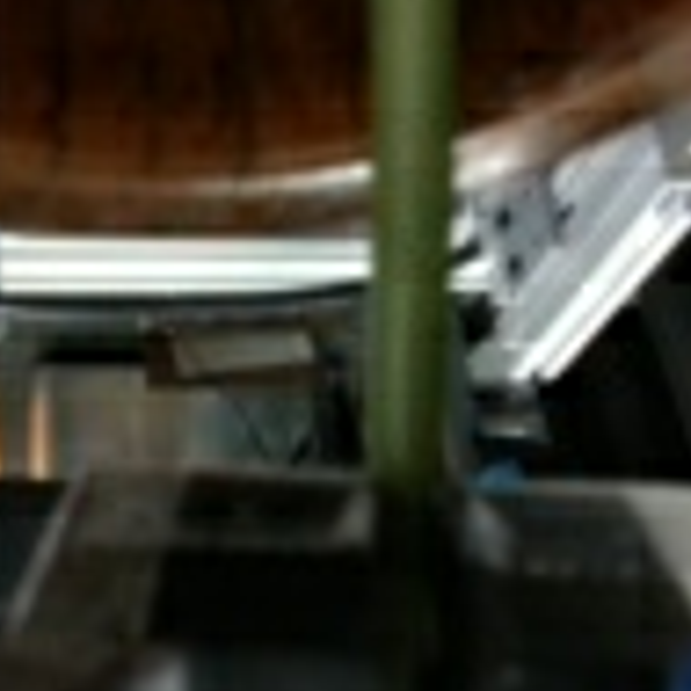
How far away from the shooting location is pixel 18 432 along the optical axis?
225.4 cm

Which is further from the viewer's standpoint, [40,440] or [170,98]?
[40,440]

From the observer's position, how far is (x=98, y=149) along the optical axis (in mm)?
72

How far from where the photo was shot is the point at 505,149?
0.073 metres

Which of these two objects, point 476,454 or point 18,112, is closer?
point 18,112

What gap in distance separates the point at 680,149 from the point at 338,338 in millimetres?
1793

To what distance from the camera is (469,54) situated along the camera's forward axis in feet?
0.242

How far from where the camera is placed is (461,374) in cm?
128.7

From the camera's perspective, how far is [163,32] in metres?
0.077

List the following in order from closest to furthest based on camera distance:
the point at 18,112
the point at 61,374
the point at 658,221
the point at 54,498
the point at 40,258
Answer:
1. the point at 18,112
2. the point at 658,221
3. the point at 40,258
4. the point at 54,498
5. the point at 61,374

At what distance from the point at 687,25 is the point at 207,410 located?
87.85 inches

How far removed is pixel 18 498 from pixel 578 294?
2.394ft

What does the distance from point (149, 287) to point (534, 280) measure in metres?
0.215

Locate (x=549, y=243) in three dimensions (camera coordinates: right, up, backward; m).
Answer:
(0.090, 0.045, -0.491)

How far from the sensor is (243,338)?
1.679 meters

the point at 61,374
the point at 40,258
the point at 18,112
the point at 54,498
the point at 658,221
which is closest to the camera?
the point at 18,112

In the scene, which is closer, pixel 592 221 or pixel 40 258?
pixel 592 221

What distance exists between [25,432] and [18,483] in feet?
4.052

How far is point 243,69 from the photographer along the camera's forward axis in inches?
3.03

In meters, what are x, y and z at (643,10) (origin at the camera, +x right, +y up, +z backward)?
(0.018, 0.020, -0.069)

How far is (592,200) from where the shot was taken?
0.465 meters

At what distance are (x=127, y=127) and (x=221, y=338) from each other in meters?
1.595

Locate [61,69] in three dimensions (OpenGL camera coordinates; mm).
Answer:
(-18, 18, -73)
